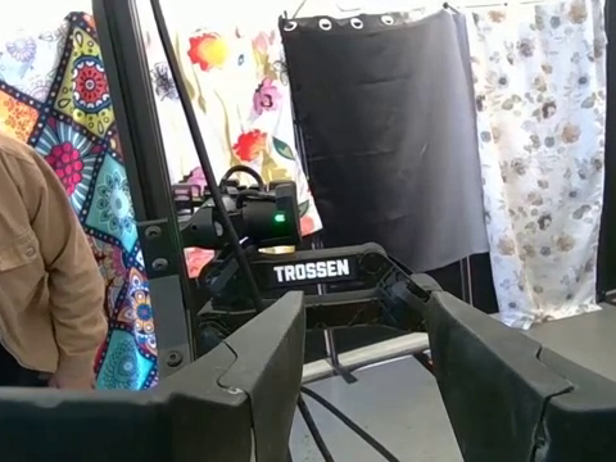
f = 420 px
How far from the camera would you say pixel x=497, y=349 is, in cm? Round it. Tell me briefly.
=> The distance between the lens and pixel x=497, y=349 is 7 cm.
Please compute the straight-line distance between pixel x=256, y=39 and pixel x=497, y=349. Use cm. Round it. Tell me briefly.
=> Pixel x=256, y=39 and pixel x=497, y=349 sit about 204 cm from each other.
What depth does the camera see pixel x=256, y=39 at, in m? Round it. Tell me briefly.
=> The camera sees pixel x=256, y=39 at a depth of 1.89 m.
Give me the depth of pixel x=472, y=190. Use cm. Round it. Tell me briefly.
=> Pixel x=472, y=190 has a depth from the camera of 239 cm.
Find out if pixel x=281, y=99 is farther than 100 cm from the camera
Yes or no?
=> yes
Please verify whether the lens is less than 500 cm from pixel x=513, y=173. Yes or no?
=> yes
